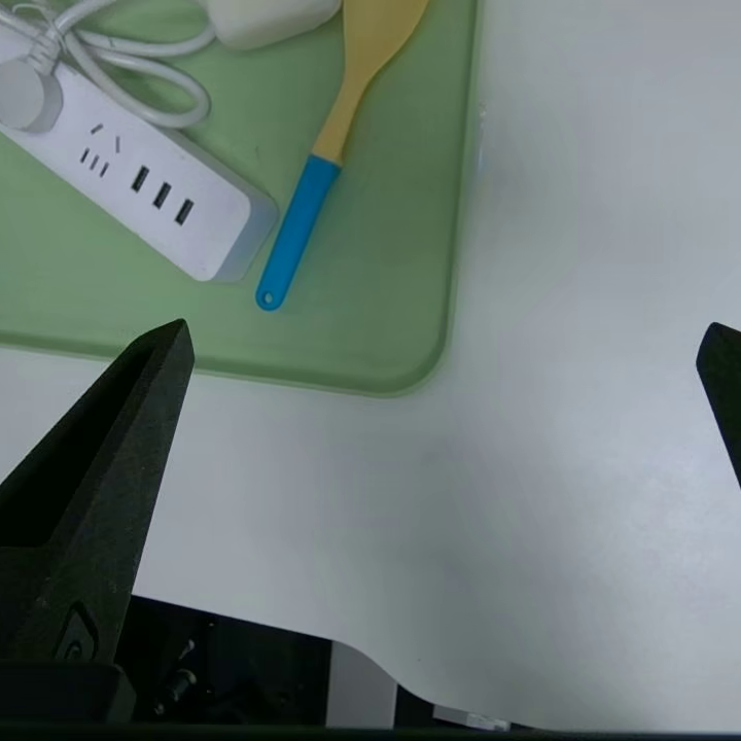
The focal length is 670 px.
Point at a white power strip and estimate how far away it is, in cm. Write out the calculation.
Location: (199, 214)
Edge pixels: (41, 162), (95, 86)
Span in pixels = sqrt((95 - 41)**2 + (162 - 86)**2) = 93 px
Real span ~ 4.7 cm
Depth = focal length * real span / span in pixels = 670 * 4.7 / 93 = 33.9 cm
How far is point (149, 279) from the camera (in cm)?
36.2
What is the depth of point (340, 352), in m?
0.342
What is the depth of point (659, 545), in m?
0.318
